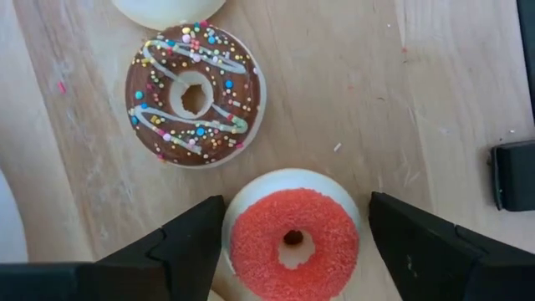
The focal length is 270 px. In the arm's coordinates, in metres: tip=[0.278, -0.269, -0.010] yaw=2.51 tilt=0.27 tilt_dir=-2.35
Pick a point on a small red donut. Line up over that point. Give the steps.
Small red donut: at (292, 242)
Spot straight below the gripper: (294, 200)
Error right in the picture: about -0.003 m
Error up in the picture: about -0.011 m
Picture right, in the arm's axes = (cos(yaw), sin(yaw)) = (cos(2.51), sin(2.51)) = (-0.807, 0.590)
Picture up, in the arm's axes = (-sin(yaw), cos(yaw)) = (-0.590, -0.807)
Move = error right * picture right + error up * picture up = -0.003 * (-0.807, 0.590) + (-0.011) * (-0.590, -0.807) = (0.009, 0.007) m
Target = tip + move = (0.278, -0.269) + (0.009, 0.007) = (0.287, -0.262) m
Length of the move = sqrt(0.009^2 + 0.007^2) = 0.011 m
Lined up before moving (within 0.02 m)? 0.011 < 0.02, so yes
